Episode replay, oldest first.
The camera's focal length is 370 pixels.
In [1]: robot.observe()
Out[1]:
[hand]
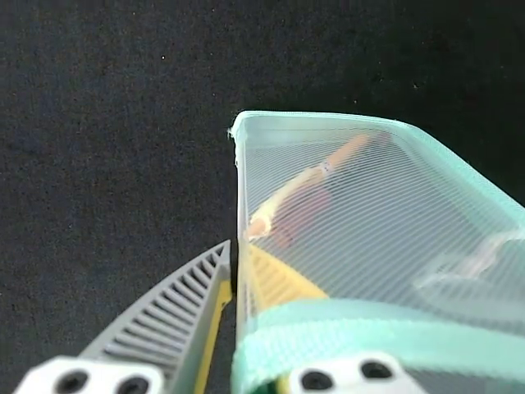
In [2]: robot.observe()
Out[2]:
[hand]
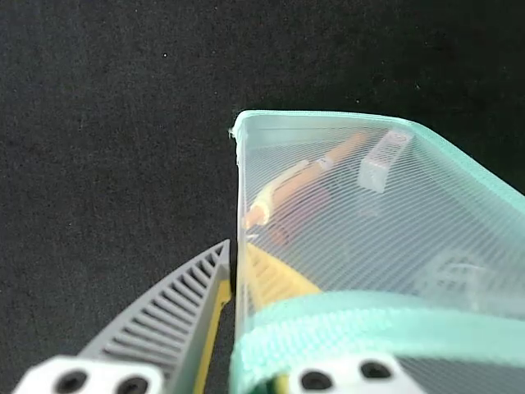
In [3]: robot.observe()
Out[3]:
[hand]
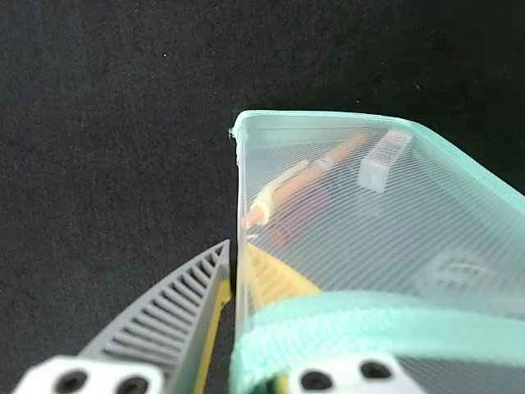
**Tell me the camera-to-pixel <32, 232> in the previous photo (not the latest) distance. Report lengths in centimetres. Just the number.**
26

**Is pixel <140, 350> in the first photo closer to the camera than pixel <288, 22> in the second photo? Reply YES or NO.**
YES

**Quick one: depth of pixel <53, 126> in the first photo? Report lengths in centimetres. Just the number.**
25

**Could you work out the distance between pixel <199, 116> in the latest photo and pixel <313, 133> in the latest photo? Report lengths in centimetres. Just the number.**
8

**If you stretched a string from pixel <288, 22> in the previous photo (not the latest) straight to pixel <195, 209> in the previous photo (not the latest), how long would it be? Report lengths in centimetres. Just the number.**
14

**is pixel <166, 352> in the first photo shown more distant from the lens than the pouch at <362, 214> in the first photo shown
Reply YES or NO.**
NO

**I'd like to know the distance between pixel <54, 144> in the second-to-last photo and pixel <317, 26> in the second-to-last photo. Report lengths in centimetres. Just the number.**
19

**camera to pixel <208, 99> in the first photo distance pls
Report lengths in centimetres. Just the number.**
25

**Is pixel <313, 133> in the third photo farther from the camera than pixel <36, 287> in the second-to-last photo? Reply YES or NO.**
NO

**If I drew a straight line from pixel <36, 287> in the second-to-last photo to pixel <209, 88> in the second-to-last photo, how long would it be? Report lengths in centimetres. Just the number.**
19

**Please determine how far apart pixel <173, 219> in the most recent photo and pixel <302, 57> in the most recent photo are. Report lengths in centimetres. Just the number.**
14

